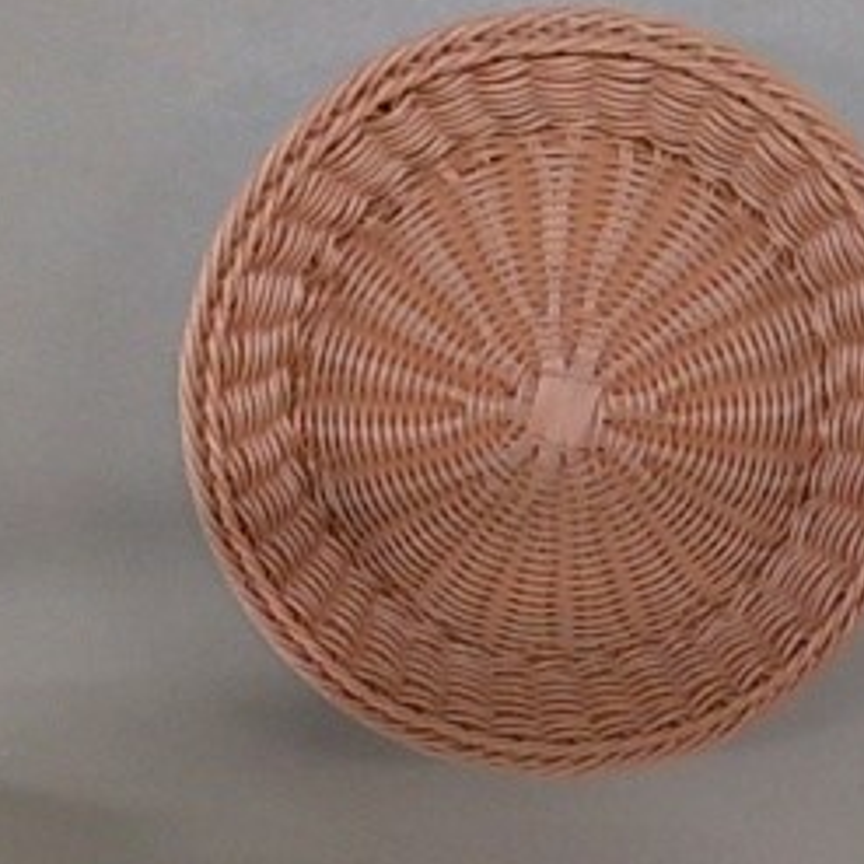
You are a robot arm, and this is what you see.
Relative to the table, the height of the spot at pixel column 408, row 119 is 3.8 cm.
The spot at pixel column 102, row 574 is 0.0 cm above the table.
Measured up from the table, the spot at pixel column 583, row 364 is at 1.5 cm.
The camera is 57.5 cm above the table.
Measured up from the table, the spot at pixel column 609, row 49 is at 5.1 cm.
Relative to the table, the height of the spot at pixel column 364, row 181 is 2.7 cm.
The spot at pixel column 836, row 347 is 2.2 cm above the table.
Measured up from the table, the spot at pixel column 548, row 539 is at 1.7 cm.
